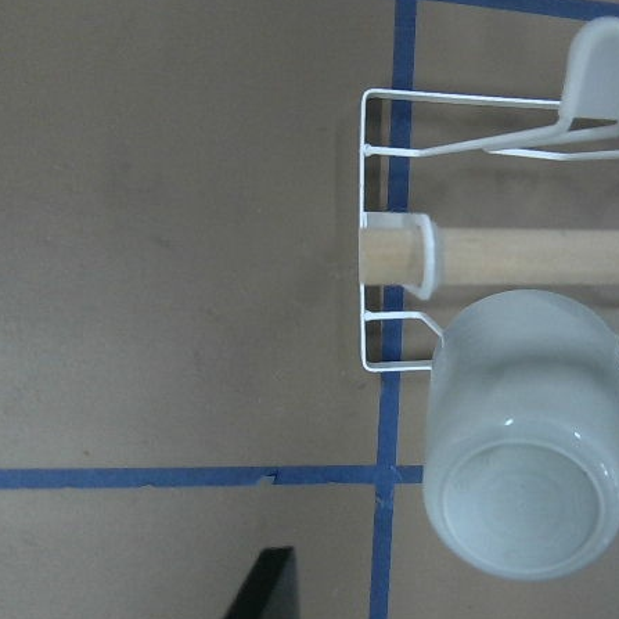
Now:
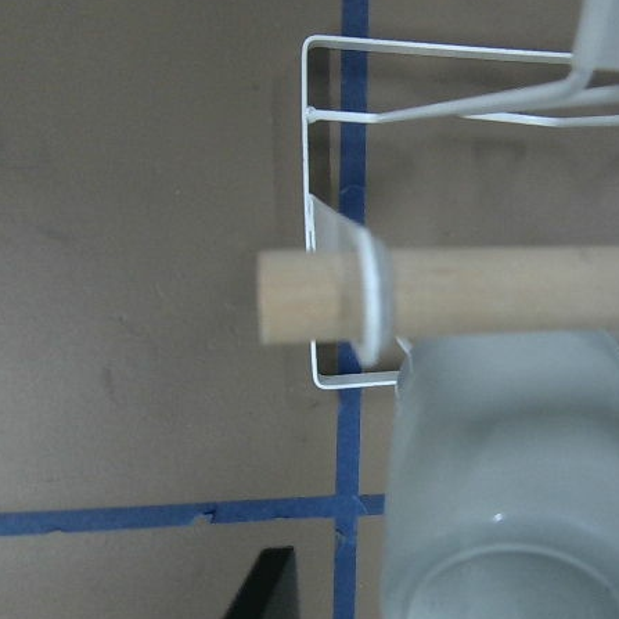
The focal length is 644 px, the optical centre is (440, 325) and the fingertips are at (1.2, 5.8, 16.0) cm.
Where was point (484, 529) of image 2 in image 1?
[499, 430]
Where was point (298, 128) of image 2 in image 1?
[357, 160]
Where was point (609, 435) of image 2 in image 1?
[594, 378]
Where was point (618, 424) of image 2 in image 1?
[601, 372]
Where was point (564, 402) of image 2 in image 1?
[559, 353]
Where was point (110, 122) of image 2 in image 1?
[209, 155]
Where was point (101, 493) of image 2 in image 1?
[186, 455]
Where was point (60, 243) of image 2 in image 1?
[165, 249]
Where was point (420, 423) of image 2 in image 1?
[453, 372]
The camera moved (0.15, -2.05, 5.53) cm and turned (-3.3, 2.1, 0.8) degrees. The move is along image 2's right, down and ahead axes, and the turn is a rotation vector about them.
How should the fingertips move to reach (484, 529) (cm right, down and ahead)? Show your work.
Same point in image 1: (499, 430)
Lens distortion: small
Without the rotation = (499, 430) rotated by (3.3, -2.1, -0.8) degrees = (476, 391)
Parallax in y = 391 - 529 = -138 px
Pixels from centre = 391 - 325 = 66 px
Depth = (focal length * move down - pixels from centre * move ahead) / parallax = (644 * (-2.05) - 66 * 5.53) / (-138) = (-1320.2 - 364.98) / (-138) = -1685.18 / (-138) = 12.2 cm
Right of the camera = (x - centre x) * depth / focal length = (484 - 440) * 12.2 / 644 = 0.8 cm
Down from the camera = (y - centre y) * depth / focal length = (529 - 325) * 12.2 / 644 = 3.9 cm
Offset = (right, down, depth) - fingertips = (0.8, 3.9, 12.2) - (1.2, 5.8, 16.0) = (-0.4, -1.9, -3.8) cm
Between the fingers? no
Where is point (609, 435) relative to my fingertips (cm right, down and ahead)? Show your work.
Same point in image 1: (594, 378)
Lens distortion: small
Without the rotation = (594, 378) rotated by (3.3, -2.1, -0.8) degrees = (569, 339)
Parallax in y = 339 - 435 = -96 px
Pixels from centre = 339 - 325 = 14 px
Depth = (focal length * move down - pixels from centre * move ahead) / parallax = (644 * (-2.05) - 14 * 5.53) / (-96) = (-1320.2 - 77.42) / (-96) = -1397.62 / (-96) = 14.6 cm
Right of the camera = (x - centre x) * depth / focal length = (609 - 440) * 14.6 / 644 = 3.8 cm
Down from the camera = (y - centre y) * depth / focal length = (435 - 325) * 14.6 / 644 = 2.5 cm
Offset = (right, down, depth) - fingertips = (3.8, 2.5, 14.6) - (1.2, 5.8, 16.0) = (2.6, -3.3, -1.4) cm
Between the fingers? no
